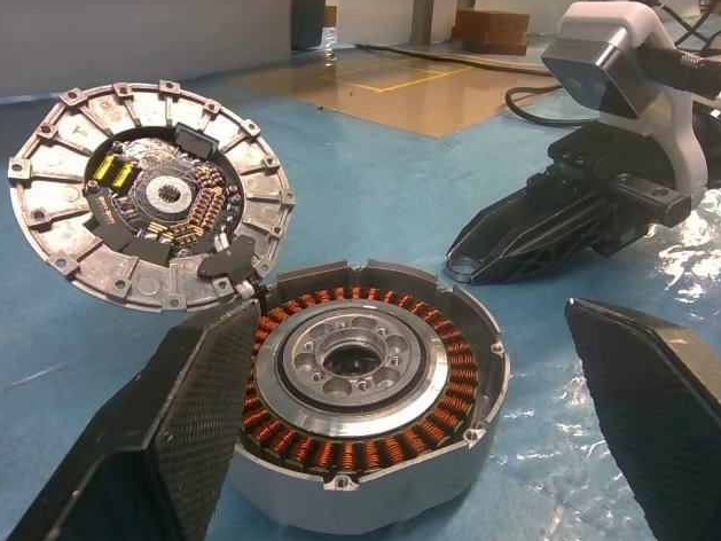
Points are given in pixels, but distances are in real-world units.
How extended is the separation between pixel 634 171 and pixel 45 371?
0.858ft

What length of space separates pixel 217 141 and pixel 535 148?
0.948 feet

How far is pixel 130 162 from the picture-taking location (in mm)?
159

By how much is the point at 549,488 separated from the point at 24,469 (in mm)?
159

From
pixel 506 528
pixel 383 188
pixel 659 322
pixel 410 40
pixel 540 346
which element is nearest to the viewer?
pixel 659 322

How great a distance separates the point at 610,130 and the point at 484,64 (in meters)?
0.517

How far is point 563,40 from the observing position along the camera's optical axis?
20.3 cm

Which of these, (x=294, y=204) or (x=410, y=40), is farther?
(x=410, y=40)

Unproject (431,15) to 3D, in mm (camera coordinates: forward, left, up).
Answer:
(835, -134, 479)

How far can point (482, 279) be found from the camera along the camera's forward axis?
0.216 m

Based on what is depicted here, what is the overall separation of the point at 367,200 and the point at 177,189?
5.95 inches

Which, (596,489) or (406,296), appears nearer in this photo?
(596,489)

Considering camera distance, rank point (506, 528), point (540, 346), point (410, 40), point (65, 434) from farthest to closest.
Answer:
1. point (410, 40)
2. point (540, 346)
3. point (65, 434)
4. point (506, 528)

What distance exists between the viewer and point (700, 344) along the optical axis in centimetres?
6.9

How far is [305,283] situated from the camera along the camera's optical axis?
169mm

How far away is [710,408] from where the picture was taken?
0.060 metres

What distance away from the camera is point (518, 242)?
21.2cm

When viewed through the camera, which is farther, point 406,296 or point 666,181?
point 666,181

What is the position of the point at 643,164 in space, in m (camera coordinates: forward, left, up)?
(0.202, -0.129, 0.048)

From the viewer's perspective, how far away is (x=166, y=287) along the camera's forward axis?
146mm

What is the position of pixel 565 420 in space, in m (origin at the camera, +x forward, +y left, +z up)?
(0.150, -0.069, -0.051)

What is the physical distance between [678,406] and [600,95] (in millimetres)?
179

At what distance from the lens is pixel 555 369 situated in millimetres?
169
